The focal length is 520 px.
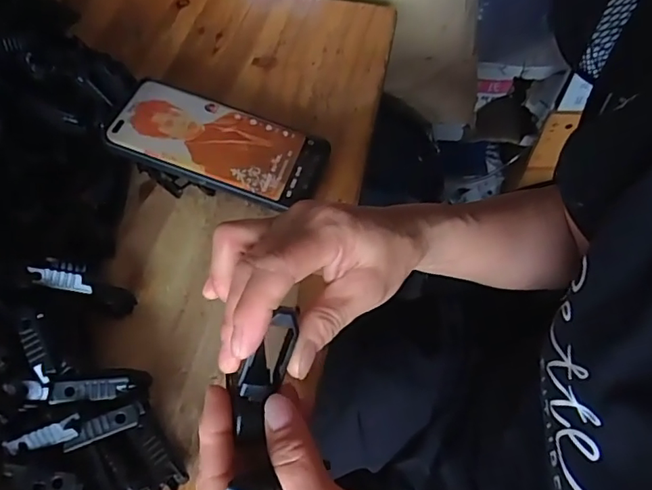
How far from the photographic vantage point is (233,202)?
40.4 centimetres

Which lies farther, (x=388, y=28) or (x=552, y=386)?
(x=388, y=28)

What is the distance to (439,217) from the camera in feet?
1.028

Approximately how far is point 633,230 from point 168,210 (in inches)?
12.15

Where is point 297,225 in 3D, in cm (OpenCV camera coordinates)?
(-1.4, -0.9, 24.6)

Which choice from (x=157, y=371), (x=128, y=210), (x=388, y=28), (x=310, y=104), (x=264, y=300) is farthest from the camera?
(x=388, y=28)

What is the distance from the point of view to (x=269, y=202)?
39.0 cm

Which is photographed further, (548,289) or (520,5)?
(520,5)

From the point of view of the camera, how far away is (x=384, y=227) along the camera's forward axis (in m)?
0.266

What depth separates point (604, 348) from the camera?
0.783 ft

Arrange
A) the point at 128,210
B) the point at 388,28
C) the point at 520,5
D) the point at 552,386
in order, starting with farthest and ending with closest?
the point at 520,5
the point at 388,28
the point at 128,210
the point at 552,386

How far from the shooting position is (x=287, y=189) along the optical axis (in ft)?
1.303

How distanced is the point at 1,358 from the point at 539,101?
98.7cm

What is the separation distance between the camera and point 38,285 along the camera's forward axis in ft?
1.023

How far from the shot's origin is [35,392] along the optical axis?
0.288 meters

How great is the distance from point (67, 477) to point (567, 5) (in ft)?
3.205

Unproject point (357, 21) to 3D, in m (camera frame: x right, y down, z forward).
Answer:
(0.033, -0.237, 0.549)

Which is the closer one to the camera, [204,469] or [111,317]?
[204,469]

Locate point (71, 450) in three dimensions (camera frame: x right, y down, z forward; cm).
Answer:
(-13.7, 11.1, 28.0)

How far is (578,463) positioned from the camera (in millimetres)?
244

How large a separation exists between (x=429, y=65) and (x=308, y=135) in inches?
13.50

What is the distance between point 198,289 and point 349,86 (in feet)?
0.822

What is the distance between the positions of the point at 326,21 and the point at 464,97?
0.282 meters
